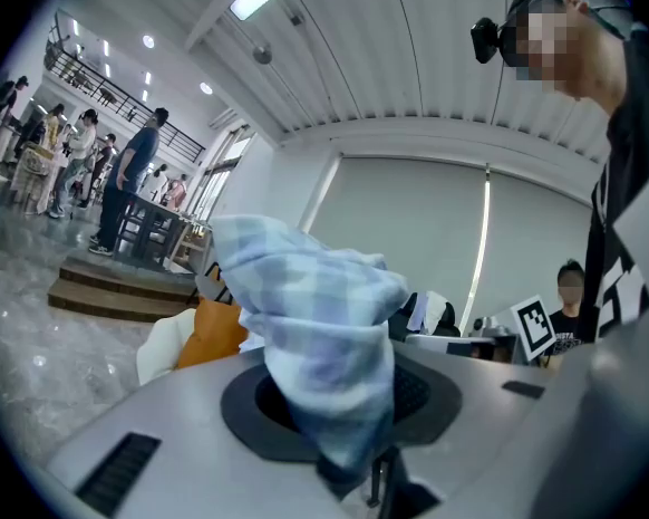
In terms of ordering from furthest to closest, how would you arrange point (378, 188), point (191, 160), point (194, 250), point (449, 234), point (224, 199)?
point (191, 160) > point (224, 199) > point (194, 250) > point (378, 188) > point (449, 234)

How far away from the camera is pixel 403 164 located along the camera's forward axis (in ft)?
5.252

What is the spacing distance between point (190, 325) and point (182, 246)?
8.922 feet

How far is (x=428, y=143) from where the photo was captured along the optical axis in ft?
4.392

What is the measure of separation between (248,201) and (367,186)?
1.786m

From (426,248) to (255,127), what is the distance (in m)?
2.734

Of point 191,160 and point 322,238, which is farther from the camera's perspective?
point 191,160

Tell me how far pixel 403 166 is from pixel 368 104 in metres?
0.807

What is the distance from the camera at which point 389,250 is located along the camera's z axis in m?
1.480

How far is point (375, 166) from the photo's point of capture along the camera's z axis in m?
1.751

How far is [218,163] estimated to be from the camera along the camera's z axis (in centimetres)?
427.4

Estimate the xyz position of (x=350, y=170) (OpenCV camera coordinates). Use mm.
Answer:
(311, -1096, 1890)

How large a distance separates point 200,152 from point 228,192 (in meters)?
4.643

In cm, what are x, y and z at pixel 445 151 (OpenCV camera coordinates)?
(123.8, -112.2, 130.2)

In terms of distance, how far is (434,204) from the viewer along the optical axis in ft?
4.496

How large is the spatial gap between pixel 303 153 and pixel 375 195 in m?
1.232

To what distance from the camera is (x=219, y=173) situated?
4163mm

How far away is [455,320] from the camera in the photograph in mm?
1107

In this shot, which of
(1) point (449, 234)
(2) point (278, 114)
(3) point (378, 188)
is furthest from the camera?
(2) point (278, 114)

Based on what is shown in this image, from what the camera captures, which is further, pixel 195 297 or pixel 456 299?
pixel 195 297

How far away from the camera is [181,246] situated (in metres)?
2.720

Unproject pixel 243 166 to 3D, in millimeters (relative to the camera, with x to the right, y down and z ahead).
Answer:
(-1583, -1770, 2852)
